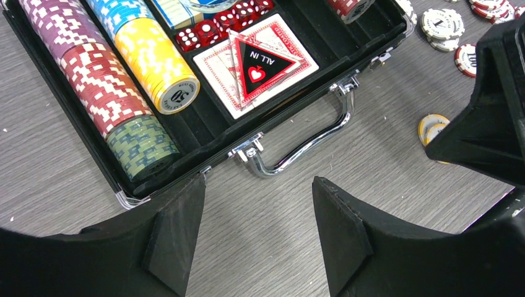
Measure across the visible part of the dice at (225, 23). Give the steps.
Actual size ≈ 1.9 cm
Opposite edges: (217, 27), (236, 18)
Size in the image = √((236 − 217)² + (27 − 18)²) = 21 px
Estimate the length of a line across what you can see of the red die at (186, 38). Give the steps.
Actual size ≈ 1.9 cm
Opposite edges: (183, 30), (192, 50)
Size in the image = √((192 − 183)² + (50 − 30)²) = 22 px
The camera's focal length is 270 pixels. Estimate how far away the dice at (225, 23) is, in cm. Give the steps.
Distance from the camera = focal length × actual size / size in the image = 270 × 1.9 / 21 = 24.4 cm
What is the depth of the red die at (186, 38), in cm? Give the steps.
Distance from the camera = focal length × actual size / size in the image = 270 × 1.9 / 22 = 23.3 cm
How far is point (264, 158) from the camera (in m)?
0.239
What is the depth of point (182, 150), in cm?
21.7
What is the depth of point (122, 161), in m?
0.181
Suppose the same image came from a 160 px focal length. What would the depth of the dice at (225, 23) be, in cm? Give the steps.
Distance from the camera = focal length × actual size / size in the image = 160 × 1.9 / 21 = 14.5 cm
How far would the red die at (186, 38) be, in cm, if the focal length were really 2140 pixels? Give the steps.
Distance from the camera = focal length × actual size / size in the image = 2140 × 1.9 / 22 = 184.8 cm
